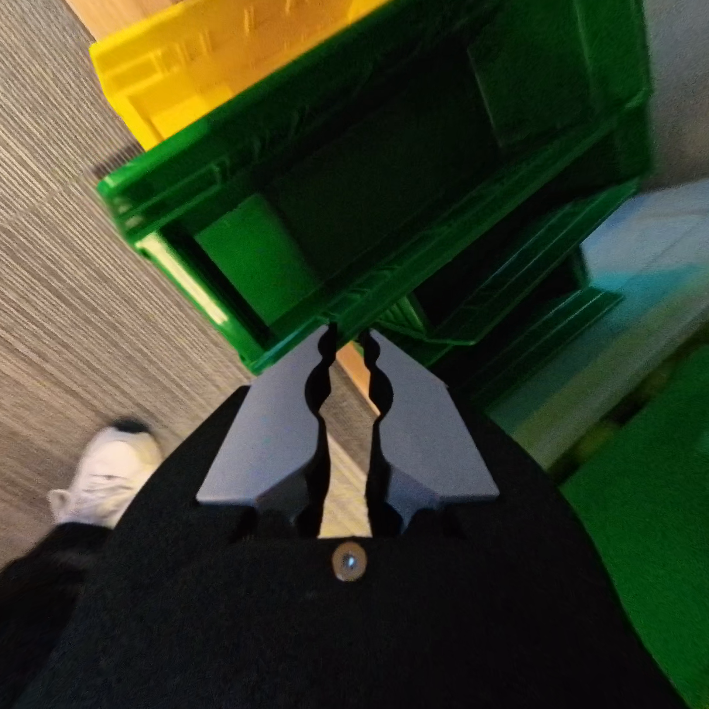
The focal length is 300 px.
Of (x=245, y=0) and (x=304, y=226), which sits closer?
(x=304, y=226)

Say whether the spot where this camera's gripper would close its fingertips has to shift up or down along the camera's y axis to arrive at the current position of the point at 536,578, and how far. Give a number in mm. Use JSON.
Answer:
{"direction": "down", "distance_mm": 51}

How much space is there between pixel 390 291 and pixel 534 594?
0.136 m

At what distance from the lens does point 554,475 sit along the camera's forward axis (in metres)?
0.263

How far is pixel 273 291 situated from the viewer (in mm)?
219

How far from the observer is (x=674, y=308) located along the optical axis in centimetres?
29.0

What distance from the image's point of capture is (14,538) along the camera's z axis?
0.509 m

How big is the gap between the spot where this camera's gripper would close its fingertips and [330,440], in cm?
55.4

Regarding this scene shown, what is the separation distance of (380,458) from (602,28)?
11.83 inches

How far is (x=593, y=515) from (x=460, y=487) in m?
0.242

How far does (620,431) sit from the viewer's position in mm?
262

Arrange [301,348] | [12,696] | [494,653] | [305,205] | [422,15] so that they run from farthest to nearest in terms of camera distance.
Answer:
[12,696]
[305,205]
[422,15]
[301,348]
[494,653]

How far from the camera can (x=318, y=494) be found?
0.076m

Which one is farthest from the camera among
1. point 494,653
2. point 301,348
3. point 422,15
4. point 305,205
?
point 305,205

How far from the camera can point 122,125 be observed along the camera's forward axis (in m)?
0.405

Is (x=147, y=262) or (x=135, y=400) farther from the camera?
(x=135, y=400)

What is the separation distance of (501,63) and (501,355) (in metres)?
0.280

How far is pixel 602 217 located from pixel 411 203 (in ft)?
0.681

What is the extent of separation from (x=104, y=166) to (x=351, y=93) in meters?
0.438

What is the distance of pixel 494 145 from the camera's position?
0.852ft

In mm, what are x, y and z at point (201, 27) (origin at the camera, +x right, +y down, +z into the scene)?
(-134, -284, 259)

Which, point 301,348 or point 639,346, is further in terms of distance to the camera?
point 639,346

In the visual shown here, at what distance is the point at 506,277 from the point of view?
1.023ft

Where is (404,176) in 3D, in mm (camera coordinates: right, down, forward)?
(39, -140, 234)

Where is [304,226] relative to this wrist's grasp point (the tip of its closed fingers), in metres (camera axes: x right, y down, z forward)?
(-0.035, -0.079, 0.062)

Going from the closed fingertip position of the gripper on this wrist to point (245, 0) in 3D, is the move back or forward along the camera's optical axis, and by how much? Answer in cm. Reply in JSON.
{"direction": "forward", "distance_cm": 10.7}

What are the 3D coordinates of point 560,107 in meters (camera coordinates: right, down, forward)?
(0.154, -0.185, 0.223)
